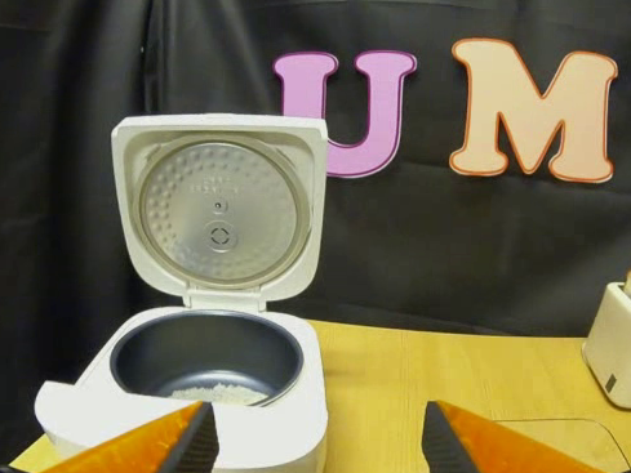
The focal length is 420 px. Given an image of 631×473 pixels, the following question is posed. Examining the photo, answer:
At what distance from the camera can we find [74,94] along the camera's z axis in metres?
0.628

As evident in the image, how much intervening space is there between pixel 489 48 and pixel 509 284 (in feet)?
1.677

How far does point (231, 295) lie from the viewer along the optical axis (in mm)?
474

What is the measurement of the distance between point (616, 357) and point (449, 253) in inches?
15.33

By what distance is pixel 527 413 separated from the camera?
0.468 metres

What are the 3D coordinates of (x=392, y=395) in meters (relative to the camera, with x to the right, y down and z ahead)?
(0.107, 0.252, 0.528)

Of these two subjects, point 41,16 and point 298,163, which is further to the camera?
point 41,16

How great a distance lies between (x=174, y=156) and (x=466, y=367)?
1.763 feet

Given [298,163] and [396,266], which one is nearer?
[298,163]

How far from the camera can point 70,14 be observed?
0.559 metres

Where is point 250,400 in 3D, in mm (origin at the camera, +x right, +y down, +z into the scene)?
(-75, 212, 433)

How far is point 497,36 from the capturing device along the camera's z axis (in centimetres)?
60.8

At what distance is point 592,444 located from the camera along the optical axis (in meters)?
0.388

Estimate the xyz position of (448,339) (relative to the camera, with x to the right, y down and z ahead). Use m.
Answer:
(0.231, 0.206, 0.673)

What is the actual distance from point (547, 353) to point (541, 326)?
5.71 inches

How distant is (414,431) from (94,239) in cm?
67.7

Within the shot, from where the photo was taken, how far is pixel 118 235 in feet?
2.536

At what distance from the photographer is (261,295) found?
18.69 inches

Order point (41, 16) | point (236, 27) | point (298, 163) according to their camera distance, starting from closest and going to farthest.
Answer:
point (298, 163) → point (41, 16) → point (236, 27)

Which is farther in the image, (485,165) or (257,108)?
(257,108)

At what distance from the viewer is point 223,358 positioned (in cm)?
46.4

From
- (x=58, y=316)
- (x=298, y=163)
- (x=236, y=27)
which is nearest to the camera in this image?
(x=298, y=163)

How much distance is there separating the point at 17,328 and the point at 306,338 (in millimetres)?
526
